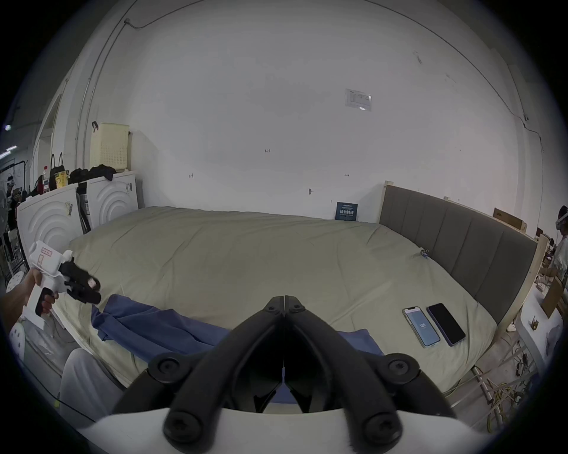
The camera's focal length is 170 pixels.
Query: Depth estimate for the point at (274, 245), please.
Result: Around 0.721m
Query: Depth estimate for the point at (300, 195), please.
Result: Around 1.258m
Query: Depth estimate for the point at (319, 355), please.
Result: Around 0.053m
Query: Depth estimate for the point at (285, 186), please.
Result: Around 1.239m
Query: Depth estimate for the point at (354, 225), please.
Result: Around 1.048m
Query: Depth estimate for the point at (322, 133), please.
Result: Around 1.096m
